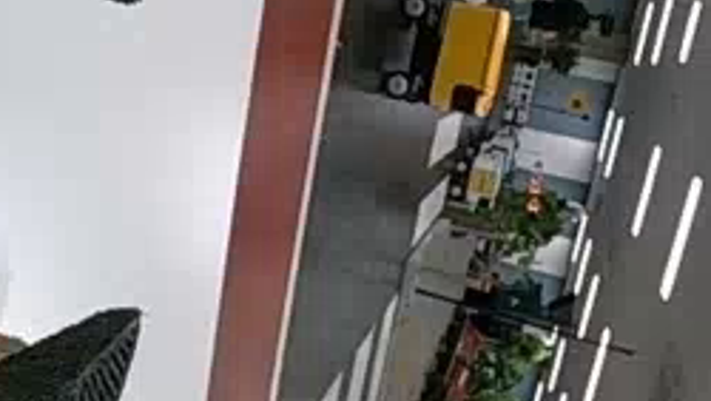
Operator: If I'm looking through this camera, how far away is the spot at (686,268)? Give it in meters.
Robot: 5.820 meters
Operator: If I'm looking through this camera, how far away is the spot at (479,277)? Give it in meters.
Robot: 10.348 meters
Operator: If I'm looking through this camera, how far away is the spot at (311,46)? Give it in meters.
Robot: 2.873 meters
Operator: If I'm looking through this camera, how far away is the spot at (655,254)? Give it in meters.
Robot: 7.205 meters
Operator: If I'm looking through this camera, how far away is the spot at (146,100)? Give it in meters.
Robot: 0.477 meters
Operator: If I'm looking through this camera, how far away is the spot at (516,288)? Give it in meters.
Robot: 9.871 meters
